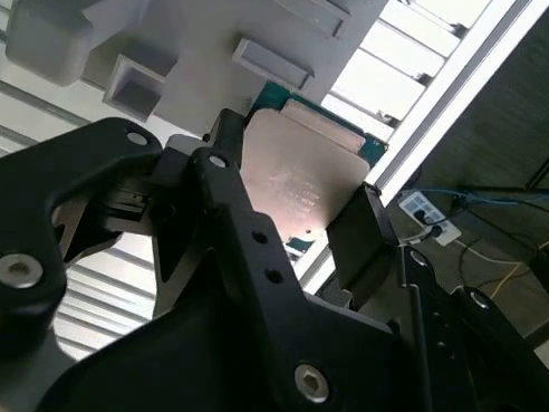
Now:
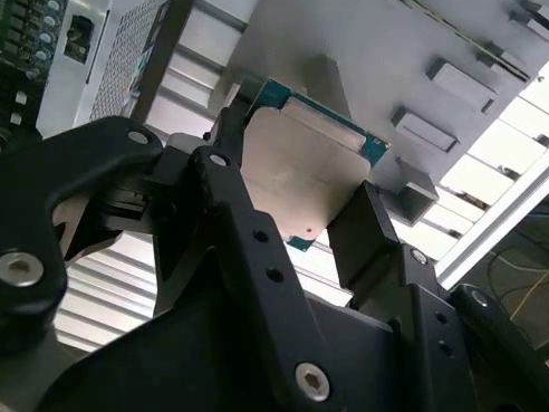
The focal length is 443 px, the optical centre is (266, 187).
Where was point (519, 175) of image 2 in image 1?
[400, 122]
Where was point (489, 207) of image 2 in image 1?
hidden
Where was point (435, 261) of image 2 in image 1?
hidden
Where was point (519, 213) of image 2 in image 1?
[407, 170]
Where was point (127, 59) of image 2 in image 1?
out of view
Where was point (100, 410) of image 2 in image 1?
on the gripper
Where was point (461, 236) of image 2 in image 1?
hidden
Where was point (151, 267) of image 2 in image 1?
hidden
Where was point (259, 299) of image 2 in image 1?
on the gripper
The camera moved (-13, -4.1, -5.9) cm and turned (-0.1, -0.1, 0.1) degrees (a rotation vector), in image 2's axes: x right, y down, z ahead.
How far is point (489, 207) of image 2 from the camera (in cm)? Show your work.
Match in image 1: hidden, so can't triangulate
Estimated depth ≈ 43.1 cm
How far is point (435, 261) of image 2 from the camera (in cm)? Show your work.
Match in image 1: hidden, so can't triangulate
Estimated depth ≈ 47.0 cm
